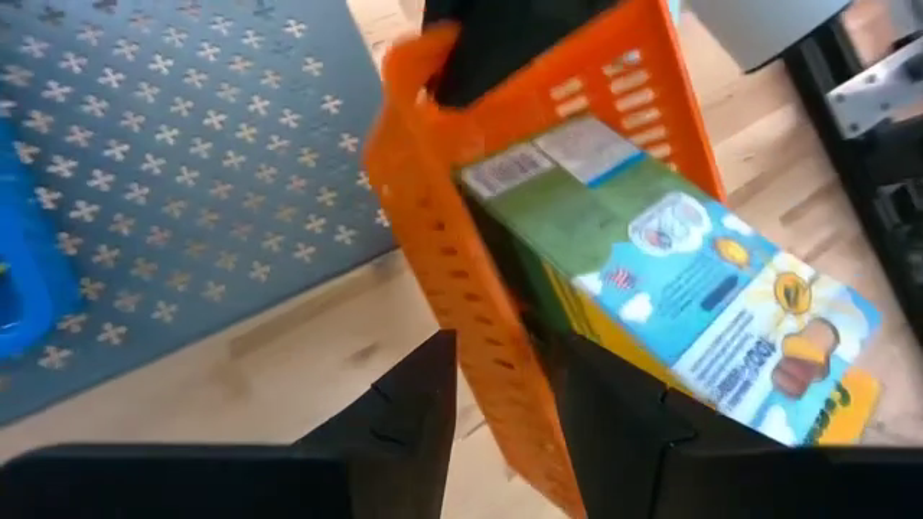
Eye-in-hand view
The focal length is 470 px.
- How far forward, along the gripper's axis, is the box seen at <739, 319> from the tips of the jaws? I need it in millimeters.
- 15 millimeters
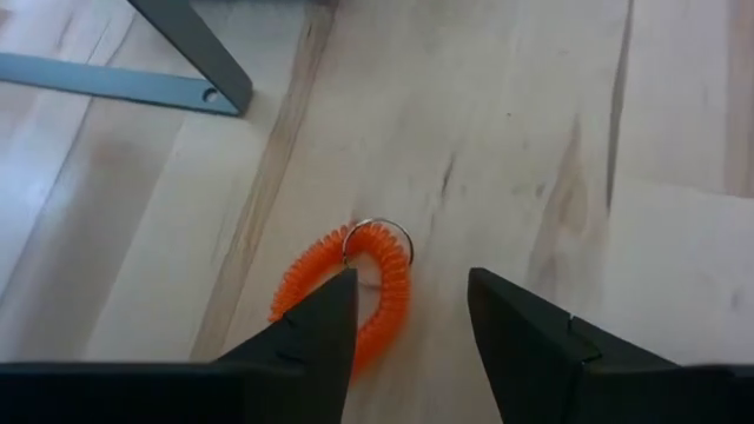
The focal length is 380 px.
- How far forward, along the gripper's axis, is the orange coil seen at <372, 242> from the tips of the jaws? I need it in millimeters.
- 25 millimeters
